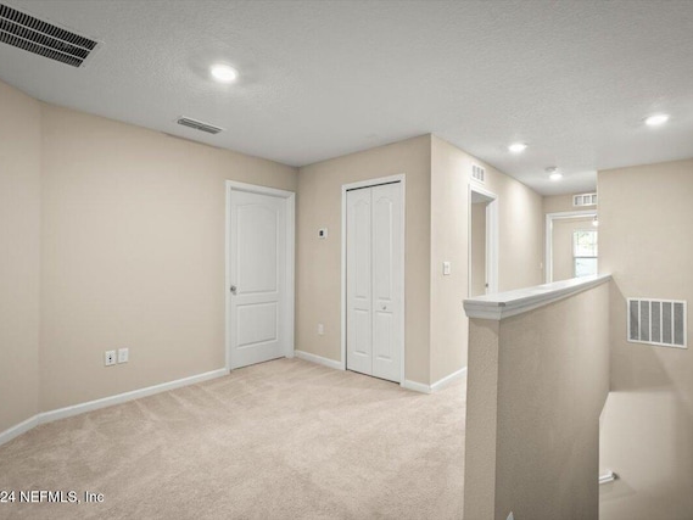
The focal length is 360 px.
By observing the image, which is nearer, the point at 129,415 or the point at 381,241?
the point at 129,415

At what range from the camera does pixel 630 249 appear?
459cm

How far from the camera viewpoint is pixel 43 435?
2.74 metres

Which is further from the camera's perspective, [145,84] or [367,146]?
[367,146]

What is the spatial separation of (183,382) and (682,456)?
5754 millimetres

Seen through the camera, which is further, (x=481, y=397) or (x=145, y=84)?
(x=145, y=84)

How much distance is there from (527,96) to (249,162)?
3045mm

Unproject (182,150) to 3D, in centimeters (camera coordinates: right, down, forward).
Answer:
(-169, -113, 377)

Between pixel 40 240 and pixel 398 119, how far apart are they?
310 cm

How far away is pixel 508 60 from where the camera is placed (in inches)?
86.8

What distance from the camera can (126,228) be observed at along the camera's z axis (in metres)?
3.38

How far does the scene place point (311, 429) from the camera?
2782 mm

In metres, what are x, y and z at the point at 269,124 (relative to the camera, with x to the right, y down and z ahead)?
(-0.71, -1.26, 3.37)

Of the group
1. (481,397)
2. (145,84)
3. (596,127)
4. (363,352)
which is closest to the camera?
(481,397)

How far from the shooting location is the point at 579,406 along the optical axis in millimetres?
2696

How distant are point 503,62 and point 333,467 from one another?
9.08ft

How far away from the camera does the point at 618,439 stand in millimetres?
4602

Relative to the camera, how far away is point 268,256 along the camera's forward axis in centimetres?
463

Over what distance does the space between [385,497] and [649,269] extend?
456cm

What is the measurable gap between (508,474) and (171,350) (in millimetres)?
3260

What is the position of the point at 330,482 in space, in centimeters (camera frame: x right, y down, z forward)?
(-9, 131, 212)

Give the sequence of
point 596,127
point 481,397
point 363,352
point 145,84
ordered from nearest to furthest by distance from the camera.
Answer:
point 481,397 → point 145,84 → point 596,127 → point 363,352

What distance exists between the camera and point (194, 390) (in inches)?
143
